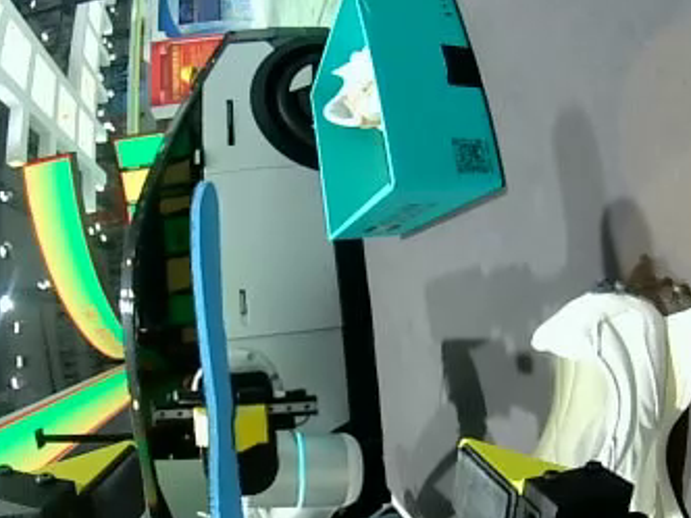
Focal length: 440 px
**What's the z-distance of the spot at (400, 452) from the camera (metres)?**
0.939 m

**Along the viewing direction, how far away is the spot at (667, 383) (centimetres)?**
23.4 cm

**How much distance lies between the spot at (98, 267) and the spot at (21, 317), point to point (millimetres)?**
1600 mm

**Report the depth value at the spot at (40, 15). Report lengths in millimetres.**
5797 mm

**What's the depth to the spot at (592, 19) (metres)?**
0.299 m

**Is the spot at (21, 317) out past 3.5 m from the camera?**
yes

